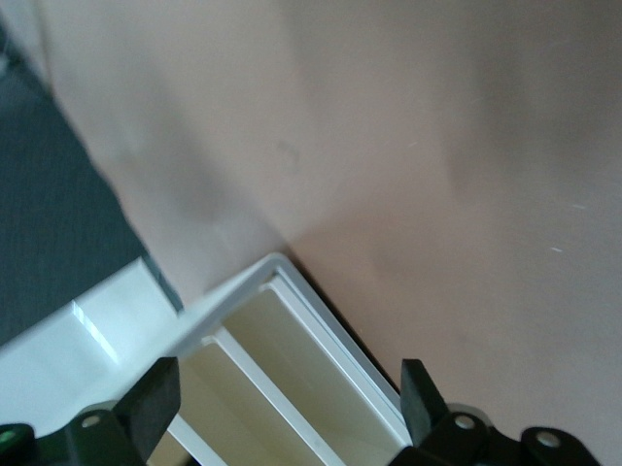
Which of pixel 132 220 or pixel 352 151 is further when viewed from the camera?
pixel 132 220

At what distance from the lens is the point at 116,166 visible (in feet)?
1.790

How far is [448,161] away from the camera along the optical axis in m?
0.187

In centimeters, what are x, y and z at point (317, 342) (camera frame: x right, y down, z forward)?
(0.3, 9.9, 35.5)

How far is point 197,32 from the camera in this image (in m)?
0.256

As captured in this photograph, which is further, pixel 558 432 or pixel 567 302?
pixel 567 302

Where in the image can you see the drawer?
(311, 374)

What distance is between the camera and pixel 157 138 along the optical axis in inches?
15.55

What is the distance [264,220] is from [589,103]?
0.845ft

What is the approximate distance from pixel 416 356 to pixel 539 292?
0.138 metres

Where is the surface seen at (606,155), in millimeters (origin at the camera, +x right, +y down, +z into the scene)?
(111, -31, 141)

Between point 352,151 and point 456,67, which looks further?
point 352,151

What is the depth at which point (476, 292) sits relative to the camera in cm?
22.5

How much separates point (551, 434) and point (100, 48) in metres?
0.448

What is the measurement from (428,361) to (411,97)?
211 mm

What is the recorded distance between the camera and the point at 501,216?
185 mm

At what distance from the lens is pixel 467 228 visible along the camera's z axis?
0.202 metres

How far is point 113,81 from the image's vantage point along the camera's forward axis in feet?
1.279
